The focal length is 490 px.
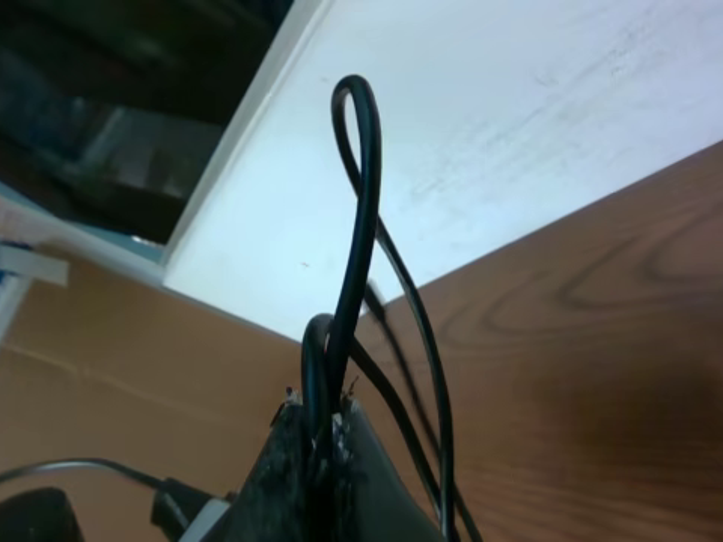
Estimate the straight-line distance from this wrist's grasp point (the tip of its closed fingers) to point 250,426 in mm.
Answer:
1016

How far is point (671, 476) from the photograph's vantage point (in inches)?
15.07

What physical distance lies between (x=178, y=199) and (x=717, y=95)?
771mm

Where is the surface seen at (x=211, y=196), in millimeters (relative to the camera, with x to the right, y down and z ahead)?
(-224, -111, 711)

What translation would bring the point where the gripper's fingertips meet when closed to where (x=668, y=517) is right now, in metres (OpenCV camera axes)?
(0.229, 0.143, 0.278)

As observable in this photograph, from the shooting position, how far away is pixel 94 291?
962 millimetres

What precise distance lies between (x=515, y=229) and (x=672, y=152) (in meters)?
0.185

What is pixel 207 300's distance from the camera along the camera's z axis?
1060 mm

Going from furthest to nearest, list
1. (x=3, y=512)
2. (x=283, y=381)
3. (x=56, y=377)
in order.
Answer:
(x=283, y=381), (x=56, y=377), (x=3, y=512)

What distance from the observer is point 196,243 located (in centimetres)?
84.2

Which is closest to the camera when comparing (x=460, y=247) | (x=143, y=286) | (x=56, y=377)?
(x=460, y=247)

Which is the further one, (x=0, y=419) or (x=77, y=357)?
(x=77, y=357)

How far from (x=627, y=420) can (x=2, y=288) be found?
1027mm

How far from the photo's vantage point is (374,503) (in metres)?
0.063

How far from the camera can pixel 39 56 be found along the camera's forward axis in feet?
2.175

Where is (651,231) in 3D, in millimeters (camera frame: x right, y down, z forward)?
(271, -38, 485)

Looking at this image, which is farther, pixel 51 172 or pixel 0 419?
pixel 51 172

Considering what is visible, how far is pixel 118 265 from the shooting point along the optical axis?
3.294 ft

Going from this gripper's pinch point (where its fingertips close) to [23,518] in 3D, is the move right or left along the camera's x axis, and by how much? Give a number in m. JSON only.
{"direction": "left", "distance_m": 0.151}

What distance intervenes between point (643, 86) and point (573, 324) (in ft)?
0.745

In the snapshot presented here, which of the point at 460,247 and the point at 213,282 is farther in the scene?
the point at 213,282

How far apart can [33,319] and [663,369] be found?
100.0cm

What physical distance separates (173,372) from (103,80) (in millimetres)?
583

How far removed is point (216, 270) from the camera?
0.923 m

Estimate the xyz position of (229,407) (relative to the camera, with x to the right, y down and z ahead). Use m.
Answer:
(-0.283, 0.292, 1.025)

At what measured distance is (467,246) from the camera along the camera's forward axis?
683 millimetres

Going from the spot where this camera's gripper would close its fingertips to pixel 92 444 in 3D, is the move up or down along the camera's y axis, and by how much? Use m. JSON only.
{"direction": "down", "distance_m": 0.294}
